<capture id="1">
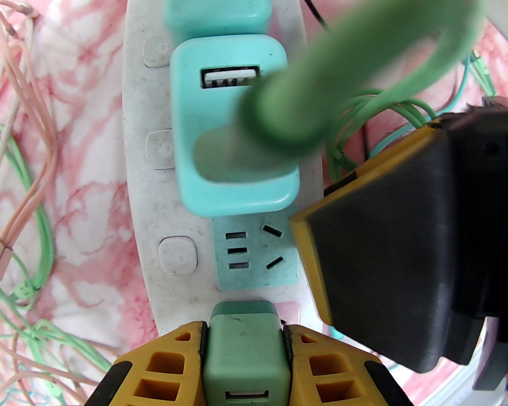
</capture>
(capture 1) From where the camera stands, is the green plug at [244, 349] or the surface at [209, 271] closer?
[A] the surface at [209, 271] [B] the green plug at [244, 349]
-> B
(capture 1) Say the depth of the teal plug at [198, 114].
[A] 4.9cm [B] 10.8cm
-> A
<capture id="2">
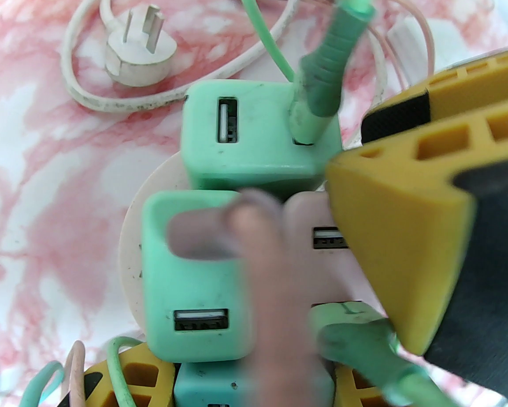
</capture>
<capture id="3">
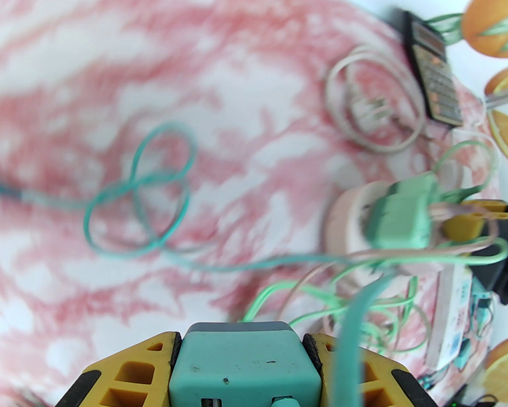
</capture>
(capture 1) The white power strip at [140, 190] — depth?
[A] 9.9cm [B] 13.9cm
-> A
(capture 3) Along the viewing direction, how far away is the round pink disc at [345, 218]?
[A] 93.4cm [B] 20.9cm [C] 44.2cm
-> B
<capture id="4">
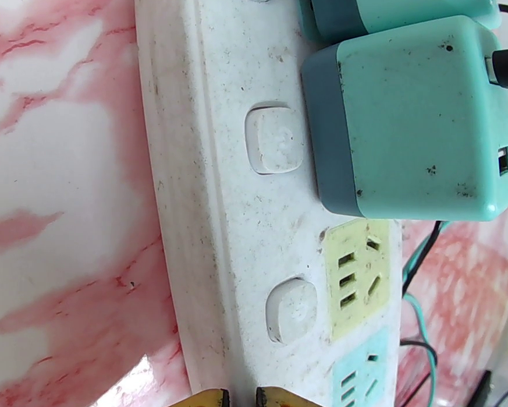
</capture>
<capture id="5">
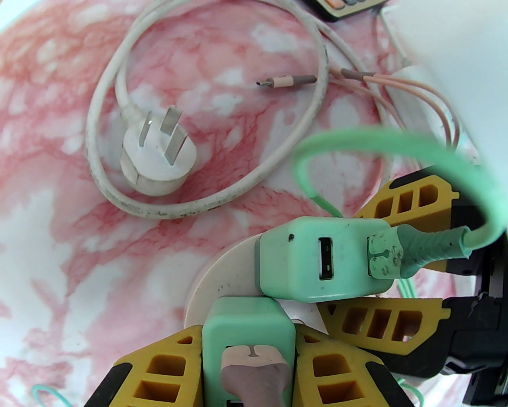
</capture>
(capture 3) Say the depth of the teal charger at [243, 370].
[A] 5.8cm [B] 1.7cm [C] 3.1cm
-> A
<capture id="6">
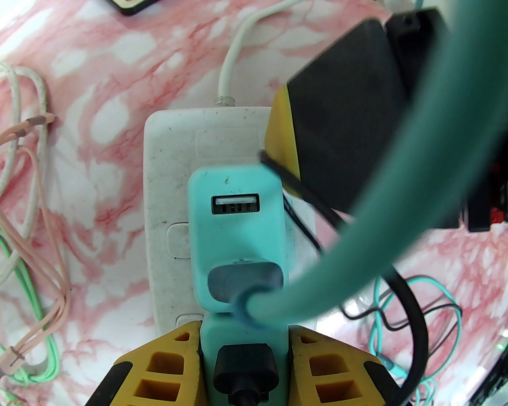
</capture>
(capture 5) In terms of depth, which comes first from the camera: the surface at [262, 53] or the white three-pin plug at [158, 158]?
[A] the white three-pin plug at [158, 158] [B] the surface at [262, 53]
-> A
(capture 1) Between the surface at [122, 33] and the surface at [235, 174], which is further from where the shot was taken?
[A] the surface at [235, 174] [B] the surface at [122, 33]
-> B
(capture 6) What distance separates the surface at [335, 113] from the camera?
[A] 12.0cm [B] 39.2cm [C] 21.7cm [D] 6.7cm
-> D
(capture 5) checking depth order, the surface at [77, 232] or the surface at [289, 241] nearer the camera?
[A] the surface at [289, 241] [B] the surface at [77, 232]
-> A
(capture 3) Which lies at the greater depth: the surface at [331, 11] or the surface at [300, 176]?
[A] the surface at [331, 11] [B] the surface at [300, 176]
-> A
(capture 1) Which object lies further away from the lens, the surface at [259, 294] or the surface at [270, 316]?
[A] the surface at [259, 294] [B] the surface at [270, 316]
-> A
